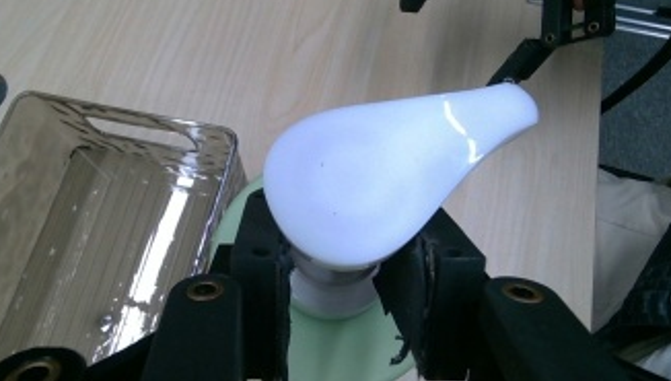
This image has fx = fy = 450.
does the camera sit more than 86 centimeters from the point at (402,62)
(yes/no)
No

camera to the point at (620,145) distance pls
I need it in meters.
I'd estimate 1.129 meters.

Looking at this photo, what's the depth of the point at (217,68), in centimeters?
Around 38.4 centimeters.

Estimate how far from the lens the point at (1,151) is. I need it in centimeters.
It's 27.2 centimeters away.

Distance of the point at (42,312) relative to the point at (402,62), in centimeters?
~34.7 centimeters

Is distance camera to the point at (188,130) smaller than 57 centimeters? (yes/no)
Yes

